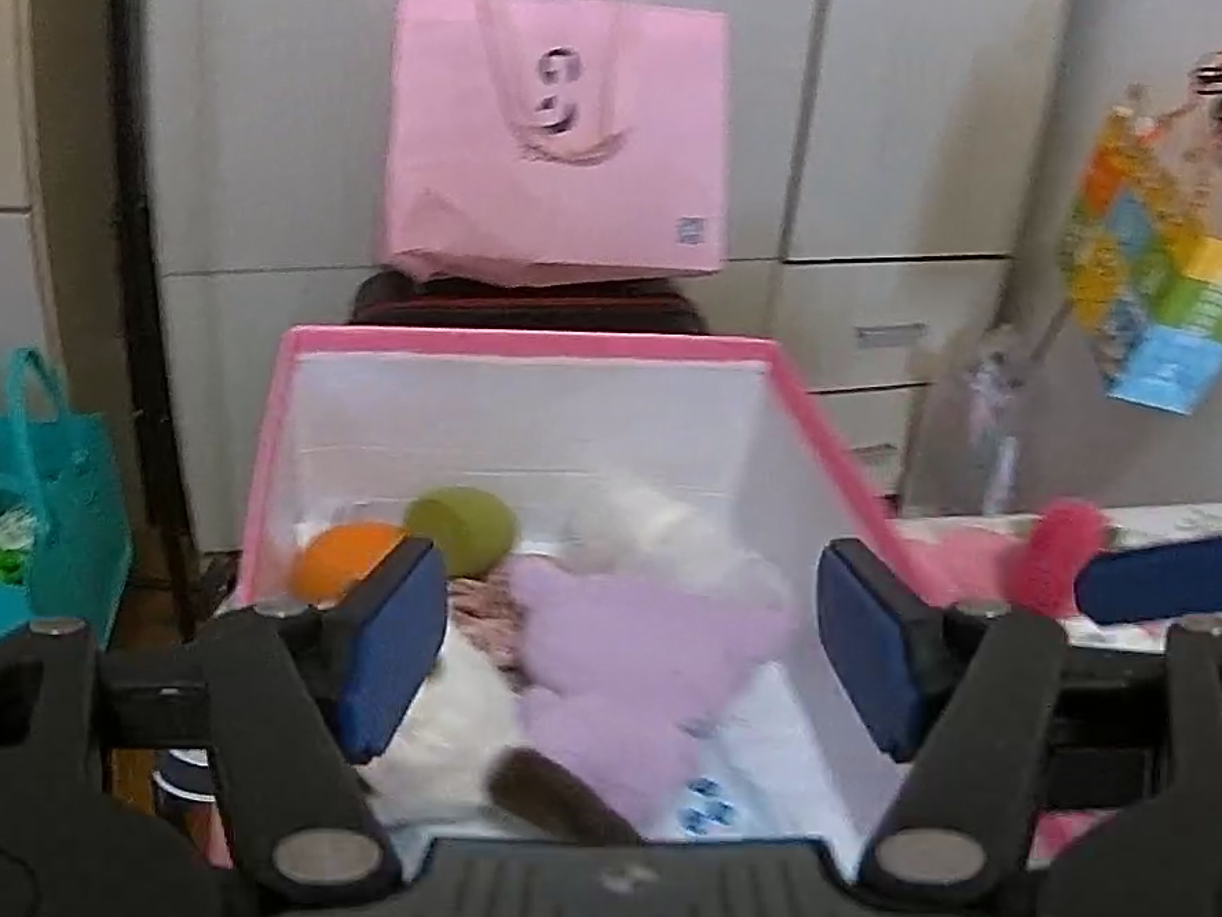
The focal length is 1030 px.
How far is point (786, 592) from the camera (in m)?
0.397
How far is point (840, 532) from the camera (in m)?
0.359
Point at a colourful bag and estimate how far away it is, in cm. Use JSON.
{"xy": [552, 131], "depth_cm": 92.9}
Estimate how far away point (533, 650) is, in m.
0.334
